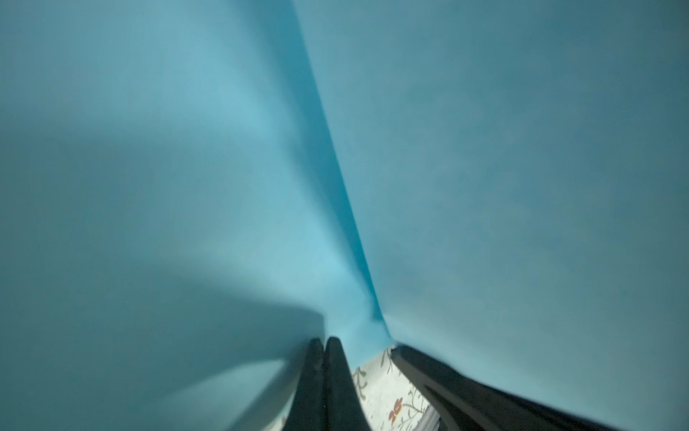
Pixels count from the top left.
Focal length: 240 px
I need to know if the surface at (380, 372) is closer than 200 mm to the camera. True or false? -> True.
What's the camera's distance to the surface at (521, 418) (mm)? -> Maybe 81 mm.
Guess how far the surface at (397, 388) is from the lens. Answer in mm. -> Maybe 171 mm.
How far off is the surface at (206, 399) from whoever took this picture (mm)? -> It's roughly 73 mm from the lens.
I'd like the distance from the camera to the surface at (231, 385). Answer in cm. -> 7.7 cm or so.
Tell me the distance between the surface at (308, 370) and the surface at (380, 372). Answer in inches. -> Around 3.6 in, point to point.
